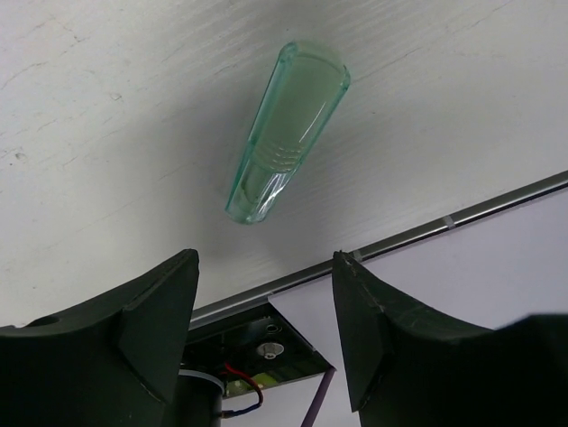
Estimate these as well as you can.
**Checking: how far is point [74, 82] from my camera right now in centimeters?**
13.0 centimeters

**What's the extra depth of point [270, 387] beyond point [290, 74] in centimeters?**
18.3 centimeters

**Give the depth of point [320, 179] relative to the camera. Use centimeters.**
16.8 centimeters

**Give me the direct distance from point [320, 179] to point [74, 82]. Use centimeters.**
10.8 centimeters

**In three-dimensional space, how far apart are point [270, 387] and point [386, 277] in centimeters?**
16.6 centimeters

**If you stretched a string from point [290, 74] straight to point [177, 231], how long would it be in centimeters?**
10.1 centimeters

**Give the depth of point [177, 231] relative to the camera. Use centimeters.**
18.4 centimeters

